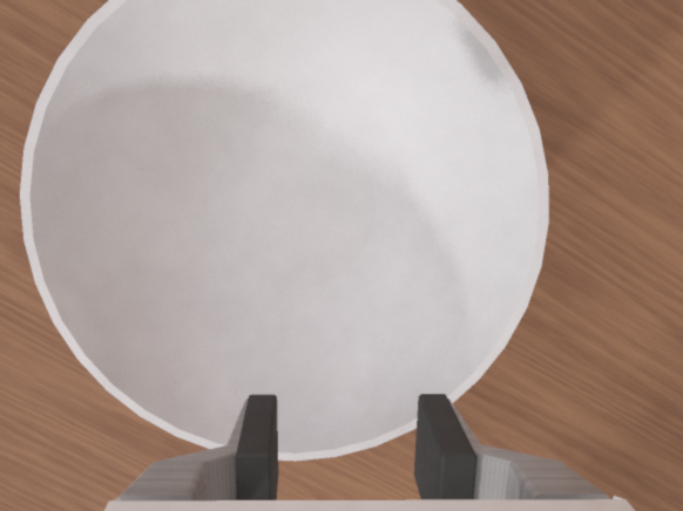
Centering the claw on the bowl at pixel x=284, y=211 means moving it 19mm left and 46mm up.
The fingertips would draw even with the bowl after a forward move of 88mm.
Pointing the TCP at pixel x=18, y=9 means moving it in the image up.
The gripper, to aim squarely at pixel x=532, y=208, must move in the image up.
Compared with the jaws, pixel x=532, y=208 is off to the right.
The approach-axis offset between the TCP and pixel x=532, y=208 is 43mm.
To grasp pixel x=18, y=9, the jaws have to slide left.
